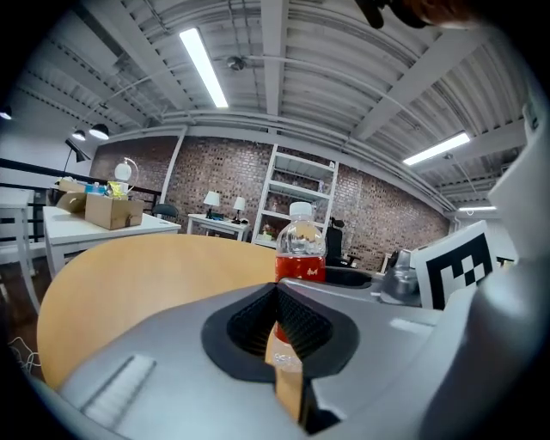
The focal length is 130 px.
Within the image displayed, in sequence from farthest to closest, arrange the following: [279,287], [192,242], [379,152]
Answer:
[379,152]
[192,242]
[279,287]

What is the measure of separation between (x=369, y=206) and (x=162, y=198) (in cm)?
438.9

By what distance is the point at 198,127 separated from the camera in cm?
231.7

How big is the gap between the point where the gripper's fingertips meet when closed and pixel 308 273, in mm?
39

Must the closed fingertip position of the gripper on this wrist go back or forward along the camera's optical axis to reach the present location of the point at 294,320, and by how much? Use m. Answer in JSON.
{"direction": "back", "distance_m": 0.028}

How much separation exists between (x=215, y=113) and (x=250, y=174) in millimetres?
1420

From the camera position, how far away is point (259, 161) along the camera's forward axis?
2.351 m

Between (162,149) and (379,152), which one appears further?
(162,149)

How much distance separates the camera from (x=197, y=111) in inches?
69.91

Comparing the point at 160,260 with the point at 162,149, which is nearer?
the point at 160,260

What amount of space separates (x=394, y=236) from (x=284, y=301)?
12.003 ft

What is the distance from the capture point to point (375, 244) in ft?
7.829

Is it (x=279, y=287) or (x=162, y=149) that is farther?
(x=162, y=149)

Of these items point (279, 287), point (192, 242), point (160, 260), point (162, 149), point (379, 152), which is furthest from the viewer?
point (162, 149)

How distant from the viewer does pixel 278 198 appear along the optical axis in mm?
2355

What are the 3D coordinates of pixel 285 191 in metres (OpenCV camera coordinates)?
(0.202, -0.462, 2.112)

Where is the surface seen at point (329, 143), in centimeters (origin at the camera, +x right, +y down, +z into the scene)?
(103.6, -140.8, 208.8)

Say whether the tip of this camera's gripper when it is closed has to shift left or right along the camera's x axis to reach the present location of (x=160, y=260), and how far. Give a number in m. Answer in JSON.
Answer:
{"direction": "left", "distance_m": 0.393}

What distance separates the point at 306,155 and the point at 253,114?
4.072 feet

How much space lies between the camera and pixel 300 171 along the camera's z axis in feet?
7.173

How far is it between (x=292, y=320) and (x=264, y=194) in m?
1.654

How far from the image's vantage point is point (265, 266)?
566mm

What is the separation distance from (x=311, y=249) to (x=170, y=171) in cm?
322.4

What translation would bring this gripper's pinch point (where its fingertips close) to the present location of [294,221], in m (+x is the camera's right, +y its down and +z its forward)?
(0.019, -0.050, 0.055)

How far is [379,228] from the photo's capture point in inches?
93.76

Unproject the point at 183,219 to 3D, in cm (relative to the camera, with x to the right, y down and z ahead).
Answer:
(-183.5, 1.2, 233.4)

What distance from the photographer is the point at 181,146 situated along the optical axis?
2307 mm
